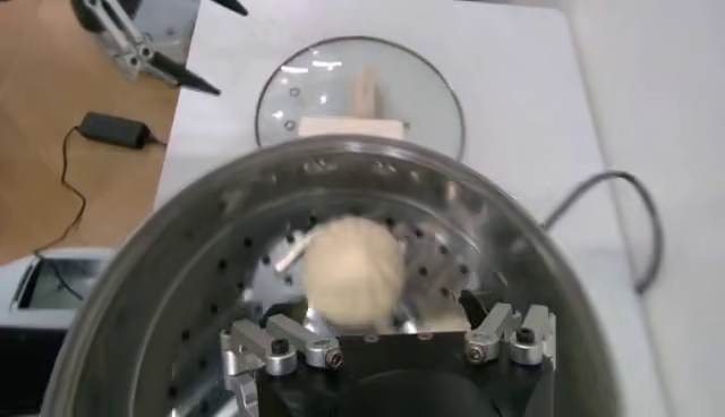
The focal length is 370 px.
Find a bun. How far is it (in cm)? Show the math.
Location: (356, 271)
Edge pixels: (354, 216), (354, 325)
Span in the image = 325 - 216 = 109 px
Real span: about 7.4 cm
Depth = focal length * real span / span in the image = 370 * 7.4 / 109 = 25.1 cm
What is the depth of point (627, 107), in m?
0.47
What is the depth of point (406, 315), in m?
0.27
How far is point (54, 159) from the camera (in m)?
1.29
